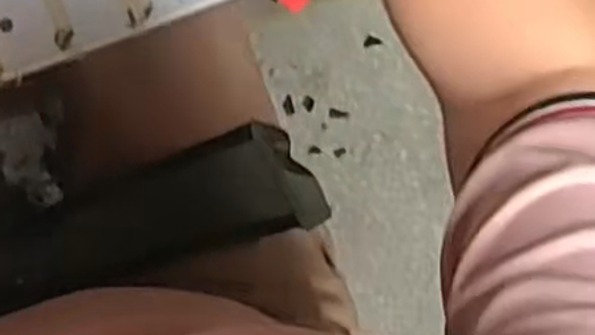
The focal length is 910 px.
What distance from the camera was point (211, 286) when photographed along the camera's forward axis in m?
0.60

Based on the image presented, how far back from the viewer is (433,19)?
401 mm

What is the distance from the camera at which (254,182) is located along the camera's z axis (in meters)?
0.60

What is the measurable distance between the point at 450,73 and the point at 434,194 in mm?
895

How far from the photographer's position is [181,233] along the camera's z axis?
60.0cm

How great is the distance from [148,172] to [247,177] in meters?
0.07

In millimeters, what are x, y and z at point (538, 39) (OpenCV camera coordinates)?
(95, -51, 382)

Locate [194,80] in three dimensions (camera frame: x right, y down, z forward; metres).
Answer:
(-0.070, -0.059, 0.613)

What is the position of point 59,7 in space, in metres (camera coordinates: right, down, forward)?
(-0.139, -0.094, 0.516)

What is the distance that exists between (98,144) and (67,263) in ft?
0.27

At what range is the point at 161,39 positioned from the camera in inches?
23.96

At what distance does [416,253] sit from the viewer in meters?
1.31

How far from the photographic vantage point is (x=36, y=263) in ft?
1.88

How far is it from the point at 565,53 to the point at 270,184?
26.5 cm

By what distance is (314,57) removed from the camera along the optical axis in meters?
1.31

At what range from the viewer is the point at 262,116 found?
624 millimetres
